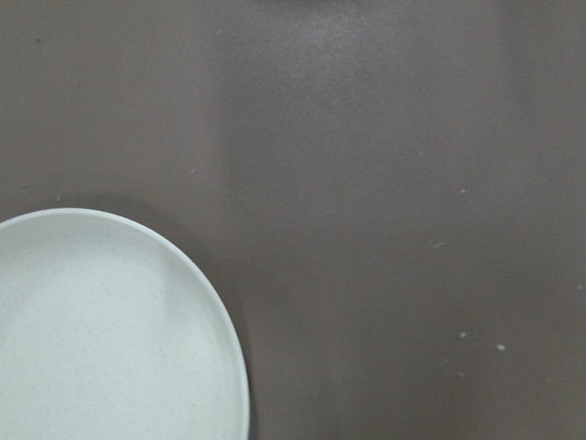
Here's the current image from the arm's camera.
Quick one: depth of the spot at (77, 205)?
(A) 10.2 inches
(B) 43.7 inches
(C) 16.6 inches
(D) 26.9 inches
A

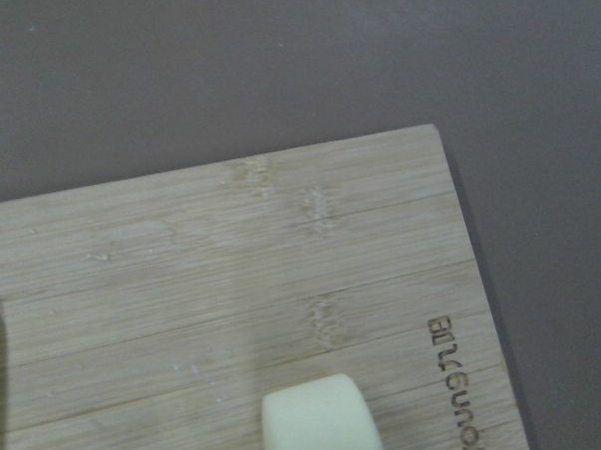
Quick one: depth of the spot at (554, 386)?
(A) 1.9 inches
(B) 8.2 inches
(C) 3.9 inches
B

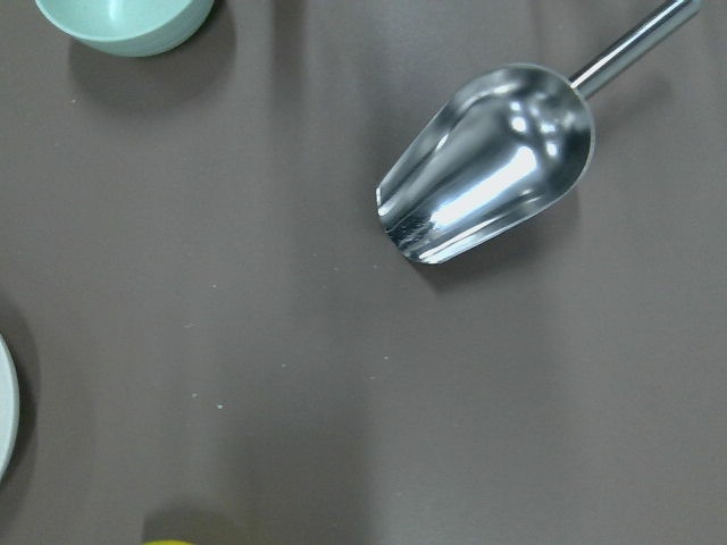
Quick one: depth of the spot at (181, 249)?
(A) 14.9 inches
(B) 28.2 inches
A

